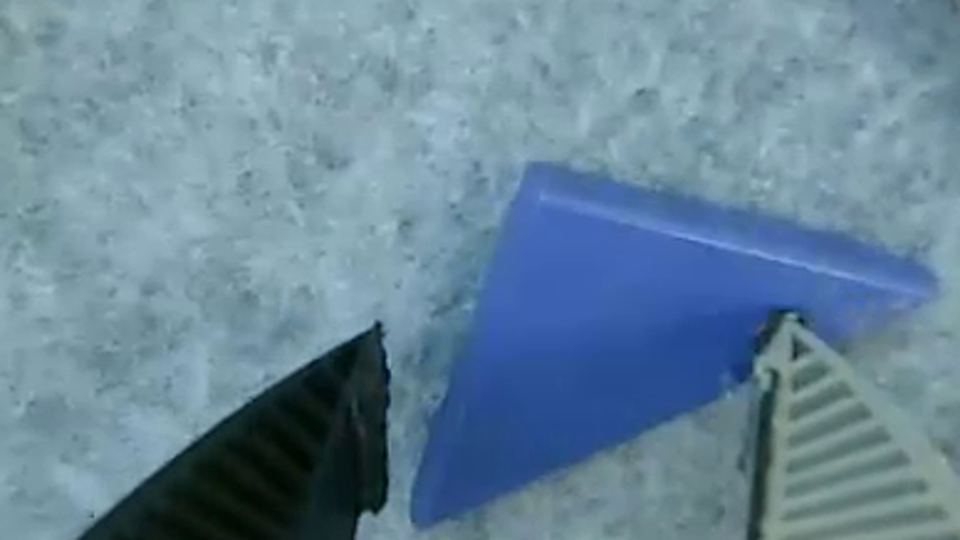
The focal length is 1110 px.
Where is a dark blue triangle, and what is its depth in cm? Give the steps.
Location: (612, 325)
Endpoints: (568, 170), (679, 413)
Span in the image = sqrt((679 - 568)^2 + (413 - 170)^2) = 267 px
Physical span ≈ 3.0 cm
Depth = focal length * physical span / span in the image = 1110 * 3.0 / 267 = 12.5 cm
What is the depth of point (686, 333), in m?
0.120
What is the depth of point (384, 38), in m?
0.116
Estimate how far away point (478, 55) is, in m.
0.117
